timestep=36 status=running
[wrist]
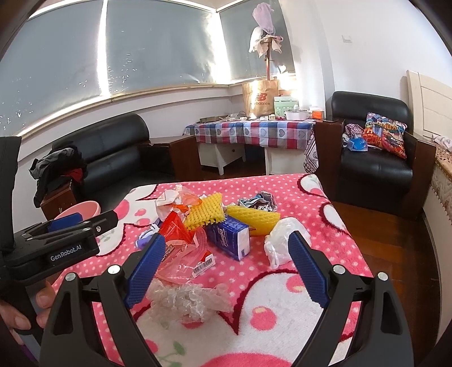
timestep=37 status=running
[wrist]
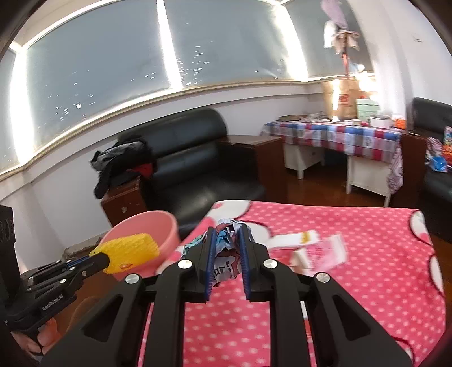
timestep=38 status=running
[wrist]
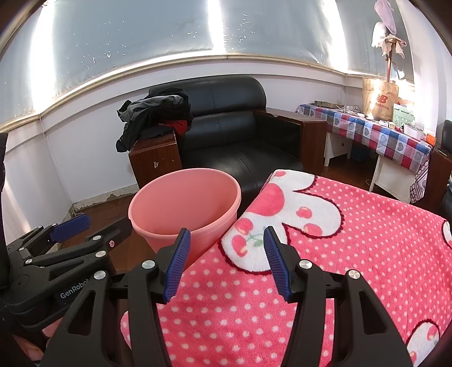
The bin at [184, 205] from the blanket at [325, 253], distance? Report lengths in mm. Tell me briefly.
344 mm or so.
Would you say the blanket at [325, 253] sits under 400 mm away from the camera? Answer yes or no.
yes
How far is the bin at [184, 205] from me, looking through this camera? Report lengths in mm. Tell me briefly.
The bin at [184, 205] sits about 438 mm away.
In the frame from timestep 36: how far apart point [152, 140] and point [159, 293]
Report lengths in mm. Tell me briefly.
approx 1179 mm
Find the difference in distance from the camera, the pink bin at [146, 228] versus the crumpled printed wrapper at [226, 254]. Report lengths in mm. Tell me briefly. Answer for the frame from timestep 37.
Looks like 337 mm.
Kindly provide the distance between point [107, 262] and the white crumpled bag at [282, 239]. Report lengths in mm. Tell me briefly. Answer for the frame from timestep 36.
roughly 295 mm
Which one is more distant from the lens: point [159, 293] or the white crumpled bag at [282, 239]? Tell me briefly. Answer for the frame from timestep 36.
I think the white crumpled bag at [282, 239].
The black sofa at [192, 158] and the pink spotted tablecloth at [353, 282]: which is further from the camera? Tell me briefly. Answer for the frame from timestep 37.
Looks like the black sofa.
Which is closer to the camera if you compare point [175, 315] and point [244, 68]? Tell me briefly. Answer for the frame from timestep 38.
Pretty sure it's point [175, 315].
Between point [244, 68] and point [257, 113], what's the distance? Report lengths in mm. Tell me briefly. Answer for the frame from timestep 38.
Estimated: 461 mm.
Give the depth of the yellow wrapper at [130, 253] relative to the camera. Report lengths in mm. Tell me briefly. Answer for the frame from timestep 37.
The depth is 157 mm.
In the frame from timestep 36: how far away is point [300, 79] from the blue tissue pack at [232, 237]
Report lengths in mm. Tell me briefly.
roughly 1747 mm
